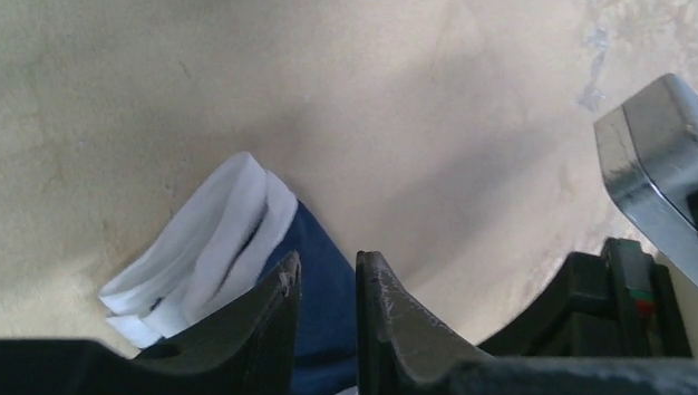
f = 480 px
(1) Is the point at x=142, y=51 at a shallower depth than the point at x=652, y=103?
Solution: no
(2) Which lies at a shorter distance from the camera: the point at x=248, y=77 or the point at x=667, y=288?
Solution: the point at x=667, y=288
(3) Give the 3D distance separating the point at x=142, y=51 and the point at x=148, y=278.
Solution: 7.3 centimeters
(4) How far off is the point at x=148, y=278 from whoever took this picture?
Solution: 15.8 centimeters
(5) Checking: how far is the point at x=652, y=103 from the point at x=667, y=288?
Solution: 5.9 centimeters
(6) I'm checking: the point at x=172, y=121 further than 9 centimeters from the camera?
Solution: yes
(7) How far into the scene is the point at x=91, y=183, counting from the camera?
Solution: 15.6 centimeters
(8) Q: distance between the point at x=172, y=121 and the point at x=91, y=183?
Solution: 3.2 centimeters
